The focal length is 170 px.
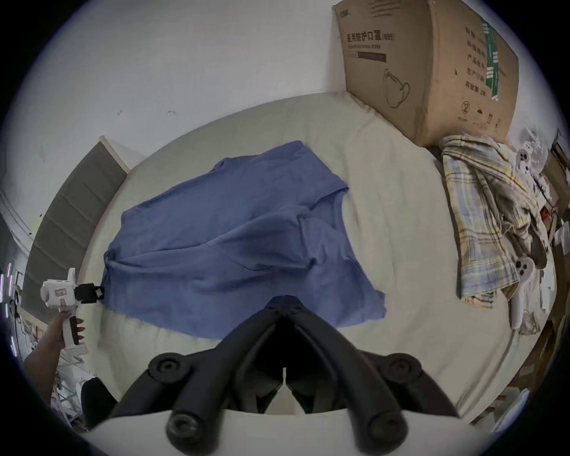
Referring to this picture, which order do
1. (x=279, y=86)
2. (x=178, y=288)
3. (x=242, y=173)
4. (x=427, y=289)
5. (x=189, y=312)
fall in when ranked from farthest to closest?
1. (x=279, y=86)
2. (x=242, y=173)
3. (x=178, y=288)
4. (x=189, y=312)
5. (x=427, y=289)

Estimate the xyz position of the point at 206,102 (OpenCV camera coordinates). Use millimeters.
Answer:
(-405, -647, 651)

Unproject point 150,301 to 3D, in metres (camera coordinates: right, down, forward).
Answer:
(-0.246, 0.135, 0.225)

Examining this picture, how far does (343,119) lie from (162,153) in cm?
87.2

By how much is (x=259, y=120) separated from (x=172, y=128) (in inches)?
23.91

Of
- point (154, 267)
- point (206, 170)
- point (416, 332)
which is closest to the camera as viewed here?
point (416, 332)

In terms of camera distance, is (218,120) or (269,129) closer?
(269,129)

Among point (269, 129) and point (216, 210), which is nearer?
point (216, 210)

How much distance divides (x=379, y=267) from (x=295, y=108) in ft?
2.06

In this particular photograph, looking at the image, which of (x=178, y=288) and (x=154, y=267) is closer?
(x=178, y=288)

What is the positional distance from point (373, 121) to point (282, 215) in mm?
426

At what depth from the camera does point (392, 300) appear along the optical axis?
16.6 cm

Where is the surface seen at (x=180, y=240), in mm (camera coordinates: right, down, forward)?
(-203, 23, 288)

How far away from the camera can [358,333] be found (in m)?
0.16

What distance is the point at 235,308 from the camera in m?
0.19

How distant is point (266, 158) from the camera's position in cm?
35.8

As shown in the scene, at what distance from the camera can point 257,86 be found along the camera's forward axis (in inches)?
24.56

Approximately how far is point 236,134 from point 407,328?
65.4 centimetres

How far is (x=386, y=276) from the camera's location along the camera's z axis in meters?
0.18

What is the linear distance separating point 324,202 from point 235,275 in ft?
0.57

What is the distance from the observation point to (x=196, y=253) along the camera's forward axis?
258 mm

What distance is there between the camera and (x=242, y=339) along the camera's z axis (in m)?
0.06

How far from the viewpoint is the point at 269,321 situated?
0.254 feet
